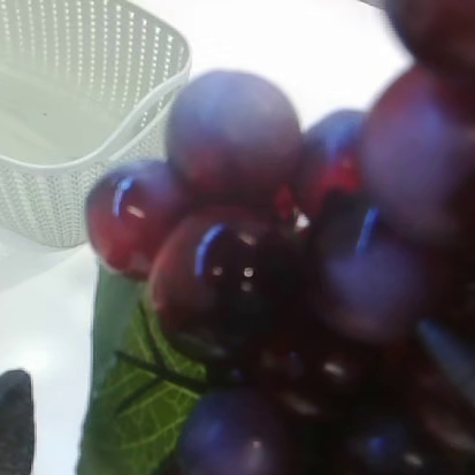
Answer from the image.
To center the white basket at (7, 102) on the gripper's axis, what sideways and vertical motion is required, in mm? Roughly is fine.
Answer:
146 millimeters to the left, then 28 millimeters up
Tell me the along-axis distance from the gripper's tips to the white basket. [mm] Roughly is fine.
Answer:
342 millimeters
